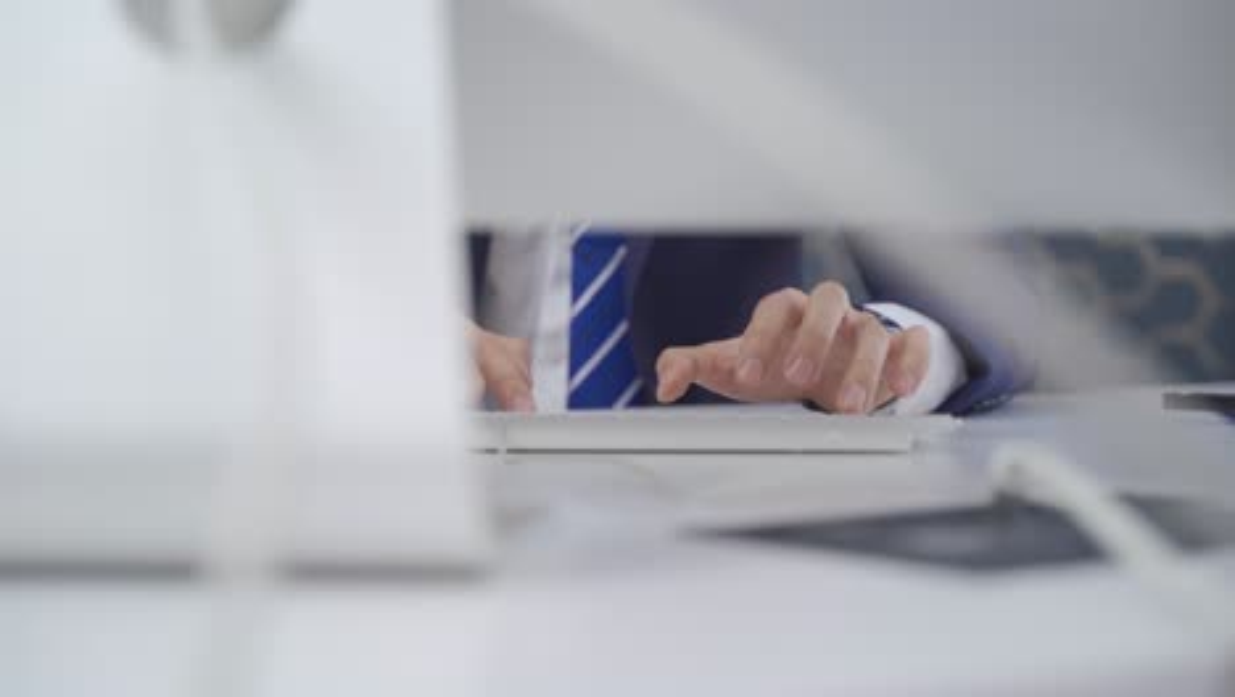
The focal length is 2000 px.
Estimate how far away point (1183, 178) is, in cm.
86.0
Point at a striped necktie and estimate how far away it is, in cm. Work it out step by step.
Pixel: (600, 326)
Edge pixels: (595, 233), (605, 407)
Apparent span = √((605 − 595)² + (407 − 233)²) = 174 px
Real span ≈ 13.3 cm
Distance = focal length × real span / apparent span = 2000 × 13.3 / 174 = 152.9 cm
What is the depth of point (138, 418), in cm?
71.7
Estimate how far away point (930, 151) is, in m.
0.84
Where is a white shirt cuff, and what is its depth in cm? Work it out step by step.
Pixel: (935, 370)
Edge pixels: (911, 310), (935, 407)
Apparent span = √((935 − 911)² + (407 − 310)²) = 100 px
Real span ≈ 6.4 cm
Distance = focal length × real span / apparent span = 2000 × 6.4 / 100 = 128.0 cm
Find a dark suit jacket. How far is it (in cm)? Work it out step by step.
Pixel: (740, 281)
Edge pixels: (471, 244), (1030, 365)
Apparent span = √((1030 − 471)² + (365 − 244)²) = 572 px
Real span ≈ 36.1 cm
Distance = focal length × real span / apparent span = 2000 × 36.1 / 572 = 126.2 cm
